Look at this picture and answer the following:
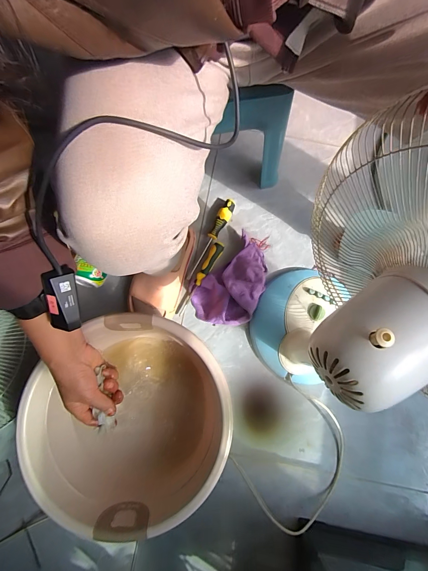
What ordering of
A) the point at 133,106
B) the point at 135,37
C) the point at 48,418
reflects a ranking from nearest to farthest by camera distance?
the point at 135,37
the point at 133,106
the point at 48,418

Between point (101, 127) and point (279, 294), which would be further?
point (279, 294)

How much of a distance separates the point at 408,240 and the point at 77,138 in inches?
14.92

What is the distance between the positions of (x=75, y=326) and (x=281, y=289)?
0.456m

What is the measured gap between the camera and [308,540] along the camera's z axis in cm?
58.8

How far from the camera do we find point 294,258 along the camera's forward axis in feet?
2.322

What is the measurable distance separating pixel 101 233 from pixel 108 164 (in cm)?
5.4

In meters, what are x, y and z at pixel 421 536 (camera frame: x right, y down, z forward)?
(0.444, 0.537, 0.615)

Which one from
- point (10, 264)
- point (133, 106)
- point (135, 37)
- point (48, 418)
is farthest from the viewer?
point (48, 418)

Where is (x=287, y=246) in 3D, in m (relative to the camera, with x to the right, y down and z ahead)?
(0.182, -0.097, 0.715)

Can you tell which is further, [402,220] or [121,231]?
[402,220]

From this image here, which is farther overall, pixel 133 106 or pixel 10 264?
pixel 10 264

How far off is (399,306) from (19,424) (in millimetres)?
615

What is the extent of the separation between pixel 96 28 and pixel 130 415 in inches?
25.27

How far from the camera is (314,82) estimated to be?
39.5 cm

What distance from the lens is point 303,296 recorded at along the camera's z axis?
649 millimetres

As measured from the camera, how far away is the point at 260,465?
0.631 meters

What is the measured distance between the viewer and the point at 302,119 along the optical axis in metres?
0.769

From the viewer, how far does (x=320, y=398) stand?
2.153 ft

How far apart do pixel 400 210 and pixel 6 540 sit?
3.105 feet

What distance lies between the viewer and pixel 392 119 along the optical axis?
334 millimetres

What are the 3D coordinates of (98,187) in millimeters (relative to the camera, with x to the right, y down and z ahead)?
(-89, -75, 222)

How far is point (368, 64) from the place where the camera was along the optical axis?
13.15 inches
